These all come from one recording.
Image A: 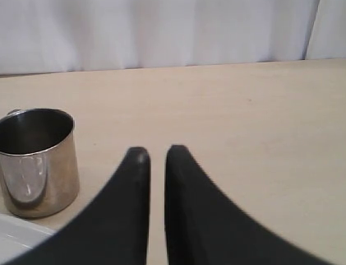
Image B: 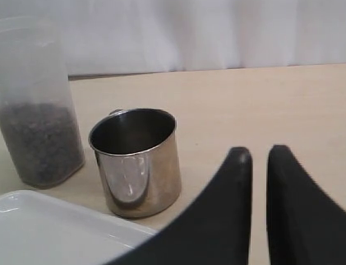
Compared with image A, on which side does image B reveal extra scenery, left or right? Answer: left
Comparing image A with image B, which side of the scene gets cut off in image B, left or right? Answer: right
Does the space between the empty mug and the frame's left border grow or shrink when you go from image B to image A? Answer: shrink
